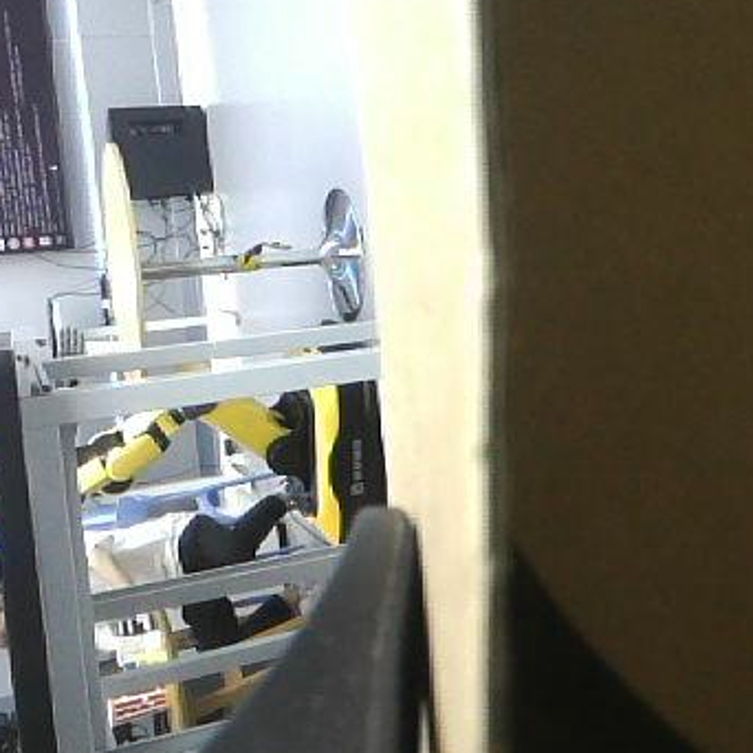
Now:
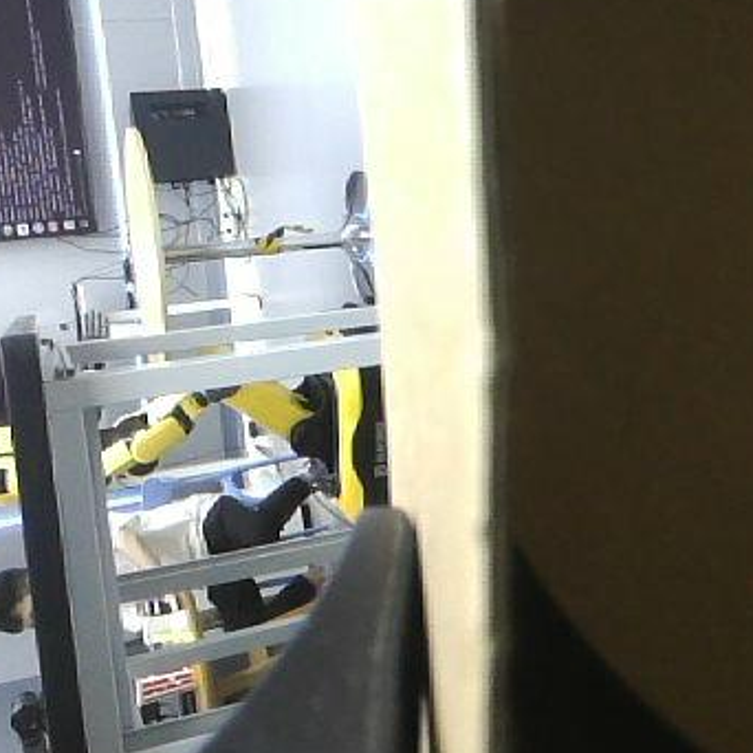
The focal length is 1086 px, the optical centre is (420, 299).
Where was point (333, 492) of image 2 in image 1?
[310, 510]
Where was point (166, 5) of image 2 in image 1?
[145, 22]
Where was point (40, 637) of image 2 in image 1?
[13, 656]
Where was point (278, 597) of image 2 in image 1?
[253, 617]
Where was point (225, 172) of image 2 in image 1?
[204, 189]
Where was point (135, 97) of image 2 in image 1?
[113, 113]
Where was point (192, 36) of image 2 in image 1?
[171, 52]
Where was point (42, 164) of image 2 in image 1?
[19, 179]
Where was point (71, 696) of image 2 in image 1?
[44, 716]
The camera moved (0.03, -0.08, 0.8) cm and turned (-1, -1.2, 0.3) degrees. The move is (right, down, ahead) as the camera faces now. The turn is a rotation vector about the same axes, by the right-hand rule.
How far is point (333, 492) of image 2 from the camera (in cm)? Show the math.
In image 1: (310, 510)
Lens distortion: small
With the camera's turn undone = (310, 510) rotated by (1, 1.2, -0.3) degrees = (334, 491)
Disparity in x = 334 - 333 = 1 px, too small to triangulate
Estimated depth ≈ 357.3 cm
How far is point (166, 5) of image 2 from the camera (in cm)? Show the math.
In image 1: (145, 22)
Lens distortion: small
With the camera's turn undone = (145, 22) rotated by (1, 1.2, -0.3) degrees = (166, 5)
Disparity in x = 166 - 166 = 0 px, too small to triangulate
Estimated depth ≈ 565.0 cm
